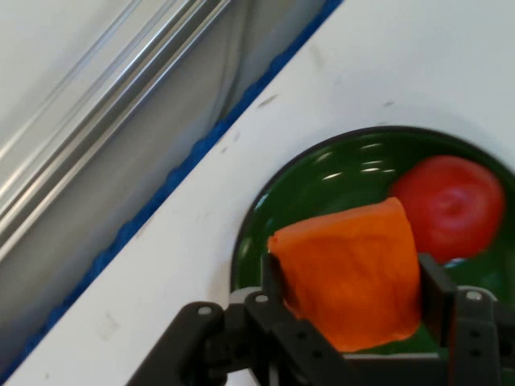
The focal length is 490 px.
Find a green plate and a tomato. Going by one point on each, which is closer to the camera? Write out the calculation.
Green plate: pixel (281, 210), depth ~ 38.0 cm
Tomato: pixel (451, 204), depth ~ 30.5 cm
Comparison: 30.5 < 38.0
Answer: tomato
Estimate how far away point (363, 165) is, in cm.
37.6
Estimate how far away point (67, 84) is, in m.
0.486
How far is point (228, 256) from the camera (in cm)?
40.1
